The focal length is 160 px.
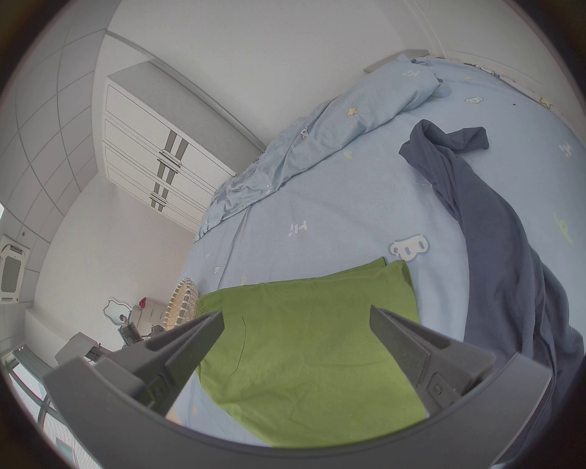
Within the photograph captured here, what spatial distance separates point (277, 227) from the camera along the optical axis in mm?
421

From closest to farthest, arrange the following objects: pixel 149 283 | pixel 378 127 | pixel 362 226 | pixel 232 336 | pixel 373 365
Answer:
1. pixel 373 365
2. pixel 362 226
3. pixel 232 336
4. pixel 378 127
5. pixel 149 283

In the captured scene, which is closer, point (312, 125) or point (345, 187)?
point (345, 187)

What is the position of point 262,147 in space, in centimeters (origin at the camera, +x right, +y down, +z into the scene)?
(-31.3, -91.0, 148.8)

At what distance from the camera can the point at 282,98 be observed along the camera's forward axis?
107.5 cm

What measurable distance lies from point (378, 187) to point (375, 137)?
17.8 centimetres

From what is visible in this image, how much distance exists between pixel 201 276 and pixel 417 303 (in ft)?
2.576

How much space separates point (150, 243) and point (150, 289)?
0.945 meters

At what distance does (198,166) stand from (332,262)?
1441 mm

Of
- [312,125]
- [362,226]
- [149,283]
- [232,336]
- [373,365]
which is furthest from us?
[149,283]

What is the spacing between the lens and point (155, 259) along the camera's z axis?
2.394 meters

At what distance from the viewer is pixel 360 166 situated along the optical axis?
31.5 cm

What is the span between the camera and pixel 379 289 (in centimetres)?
17.8

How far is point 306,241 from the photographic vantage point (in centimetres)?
31.7

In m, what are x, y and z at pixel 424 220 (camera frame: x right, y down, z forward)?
(0.179, -0.020, 0.176)

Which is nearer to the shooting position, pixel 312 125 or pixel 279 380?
pixel 279 380

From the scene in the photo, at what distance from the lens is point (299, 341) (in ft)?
0.672

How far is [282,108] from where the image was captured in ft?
3.765

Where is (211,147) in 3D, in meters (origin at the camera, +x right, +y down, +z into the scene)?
(-0.649, -0.697, 1.080)

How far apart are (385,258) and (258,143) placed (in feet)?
5.432

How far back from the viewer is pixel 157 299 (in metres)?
2.385

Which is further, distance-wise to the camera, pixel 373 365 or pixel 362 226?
pixel 362 226

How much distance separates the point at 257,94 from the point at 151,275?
11.060 feet
